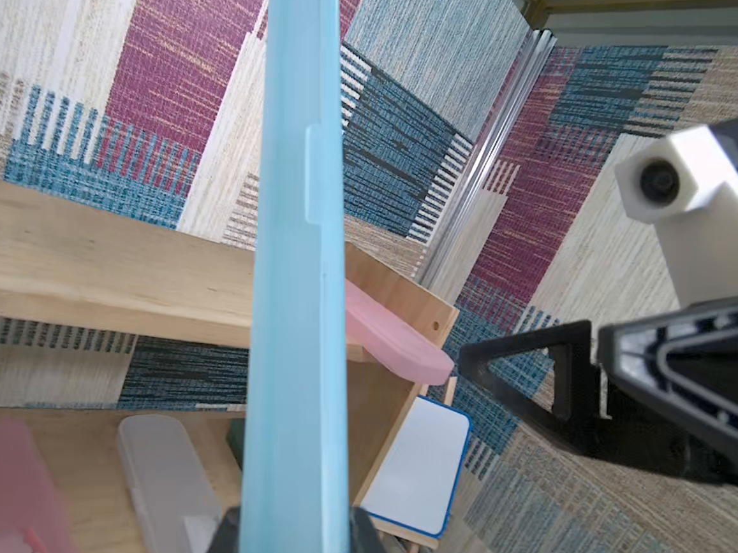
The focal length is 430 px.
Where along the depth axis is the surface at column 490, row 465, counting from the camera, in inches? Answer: 32.9
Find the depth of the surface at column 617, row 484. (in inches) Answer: 28.0
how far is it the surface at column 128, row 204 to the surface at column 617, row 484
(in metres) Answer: 0.807
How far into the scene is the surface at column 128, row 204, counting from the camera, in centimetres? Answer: 52.3
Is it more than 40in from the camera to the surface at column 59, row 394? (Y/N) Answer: N
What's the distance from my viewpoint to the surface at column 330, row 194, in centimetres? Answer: 9.7
